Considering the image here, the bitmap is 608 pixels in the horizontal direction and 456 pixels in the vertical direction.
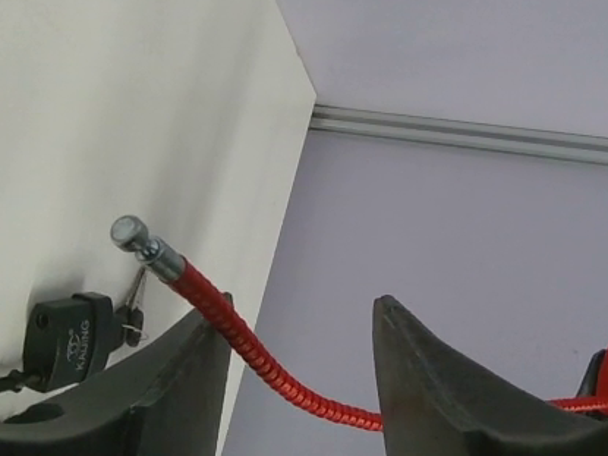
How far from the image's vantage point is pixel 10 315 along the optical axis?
326 millimetres

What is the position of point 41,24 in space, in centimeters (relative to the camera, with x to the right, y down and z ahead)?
(-14.5, -11.2, 31.6)

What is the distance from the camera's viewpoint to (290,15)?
62.5 centimetres

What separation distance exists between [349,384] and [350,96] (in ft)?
1.24

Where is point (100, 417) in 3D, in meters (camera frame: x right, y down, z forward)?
(-0.026, 0.025, 0.073)

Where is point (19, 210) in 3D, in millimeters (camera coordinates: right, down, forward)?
(-160, -10, 322)

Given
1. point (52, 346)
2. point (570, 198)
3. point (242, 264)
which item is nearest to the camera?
point (52, 346)

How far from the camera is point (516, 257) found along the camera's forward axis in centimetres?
71.7

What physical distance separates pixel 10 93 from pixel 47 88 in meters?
0.03

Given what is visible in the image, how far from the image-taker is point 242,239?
61.9 cm

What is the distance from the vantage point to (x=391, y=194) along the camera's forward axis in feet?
2.57

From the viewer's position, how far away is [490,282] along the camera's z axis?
715mm

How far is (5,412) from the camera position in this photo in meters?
0.33

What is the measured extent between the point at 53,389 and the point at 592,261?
620 mm

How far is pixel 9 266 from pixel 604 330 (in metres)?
0.64

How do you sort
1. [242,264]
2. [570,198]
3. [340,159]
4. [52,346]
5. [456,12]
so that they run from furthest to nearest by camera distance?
[340,159], [570,198], [242,264], [456,12], [52,346]

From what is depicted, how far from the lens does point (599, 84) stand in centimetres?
60.6

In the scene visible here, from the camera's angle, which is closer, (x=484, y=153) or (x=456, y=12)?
(x=456, y=12)

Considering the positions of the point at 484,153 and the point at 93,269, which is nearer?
the point at 93,269

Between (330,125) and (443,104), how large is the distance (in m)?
0.17

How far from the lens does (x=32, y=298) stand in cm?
34.0

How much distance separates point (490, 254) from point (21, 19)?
59.2cm

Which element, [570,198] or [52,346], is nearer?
[52,346]
